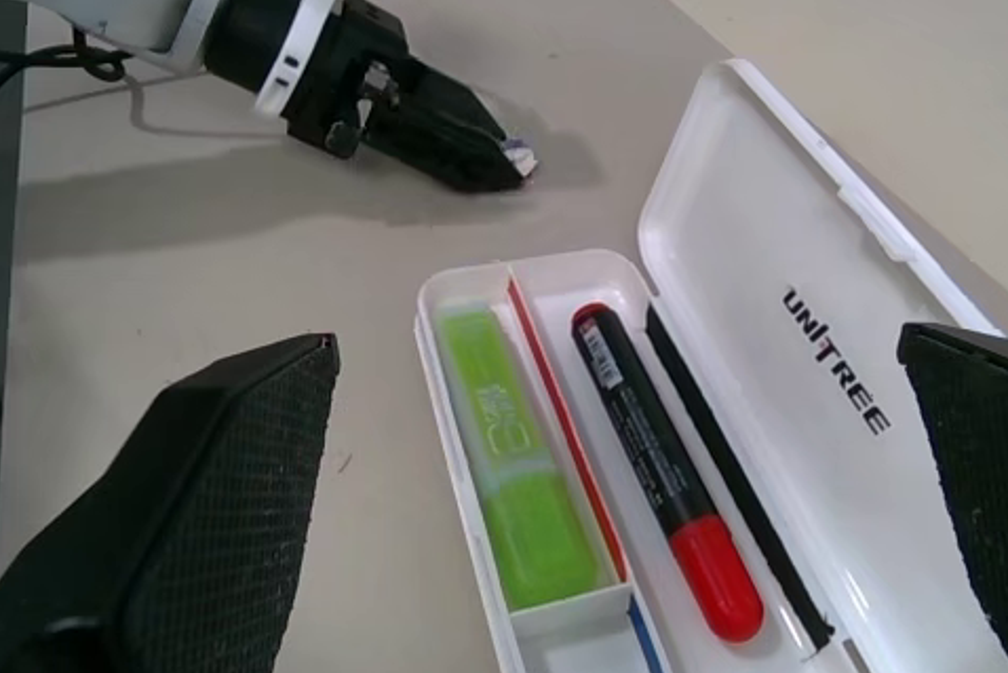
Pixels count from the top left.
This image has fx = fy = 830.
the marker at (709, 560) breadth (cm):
1.6
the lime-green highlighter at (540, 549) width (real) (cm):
2.5
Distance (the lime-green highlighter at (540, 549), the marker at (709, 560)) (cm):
4.8
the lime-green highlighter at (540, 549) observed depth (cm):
23.7
